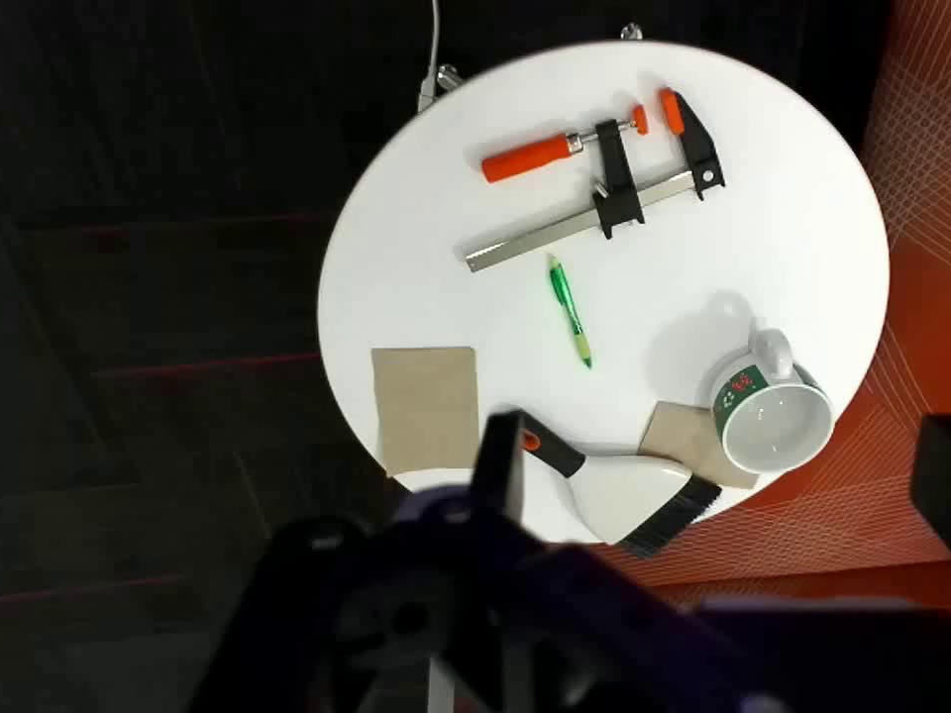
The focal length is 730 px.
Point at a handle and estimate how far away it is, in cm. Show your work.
Pixel: (536, 154)
Opposite edges: (484, 172), (567, 144)
Size in the image = √((567 − 484)² + (172 − 144)²) = 88 px
Physical size ≈ 7.8 cm
Depth = focal length × physical size / size in the image = 730 × 7.8 / 88 = 64.7 cm
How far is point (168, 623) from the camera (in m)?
2.004
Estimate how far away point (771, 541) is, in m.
1.381
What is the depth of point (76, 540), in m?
1.798
